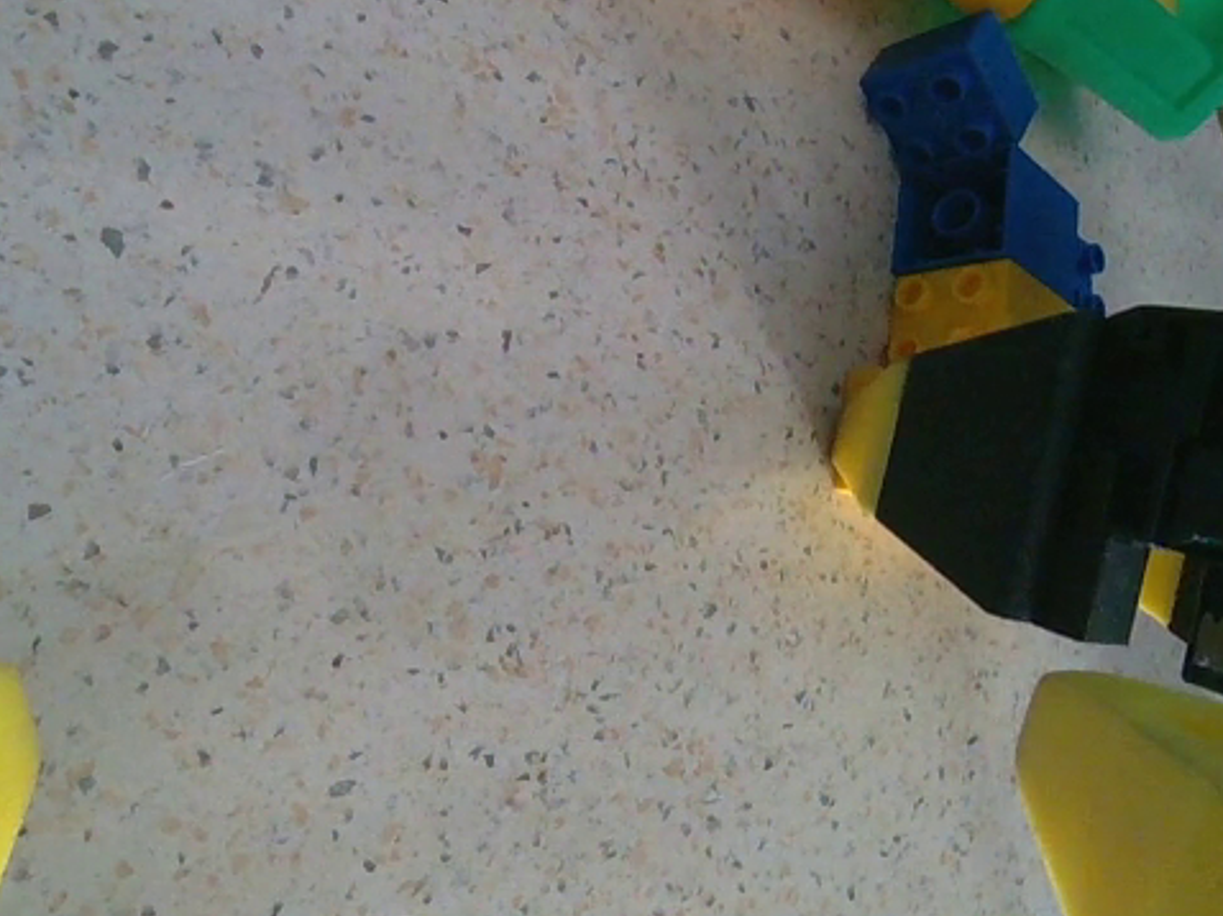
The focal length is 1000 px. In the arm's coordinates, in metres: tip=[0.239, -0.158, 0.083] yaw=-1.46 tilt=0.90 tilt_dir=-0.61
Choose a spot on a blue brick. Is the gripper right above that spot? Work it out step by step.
Blue brick: at (965, 213)
Spot straight below the gripper: (216, 639)
Gap right in the picture ≈ 0.191 m
Gap up in the picture ≈ 0.096 m
Picture right, in the arm's axes = (cos(yaw), sin(yaw)) = (cos(-1.46), sin(-1.46)) = (0.111, -0.994)
Picture up, in the arm's axes = (-sin(yaw), cos(yaw)) = (0.994, 0.111)
Move = gap right × picture right + gap up × picture up = 0.191 × (0.111, -0.994) + 0.096 × (0.994, 0.111) = (0.117, -0.179) m
New position = tip + move = (0.239, -0.158) + (0.117, -0.179) = (0.356, -0.337) m
Distance to move = √(0.117² + (-0.179)²) = 0.214 m
Lined up (within 0.02 m)? 0.214 ≥ 0.02, so no
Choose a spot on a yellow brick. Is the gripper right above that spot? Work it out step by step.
Yellow brick: at (960, 303)
Spot straight below the gripper: (216, 639)
Gap right in the picture ≈ 0.180 m
Gap up in the picture ≈ 0.072 m
Picture right, in the arm's axes = (cos(yaw), sin(yaw)) = (cos(-1.46), sin(-1.46)) = (0.111, -0.994)
Picture up, in the arm's axes = (-sin(yaw), cos(yaw)) = (0.994, 0.111)
Move = gap right × picture right + gap up × picture up = 0.180 × (0.111, -0.994) + 0.072 × (0.994, 0.111) = (0.092, -0.171) m
New position = tip + move = (0.239, -0.158) + (0.092, -0.171) = (0.331, -0.329) m
Distance to move = √(0.092² + (-0.171)²) = 0.194 m
Lined up (within 0.02 m)? 0.194 ≥ 0.02, so no
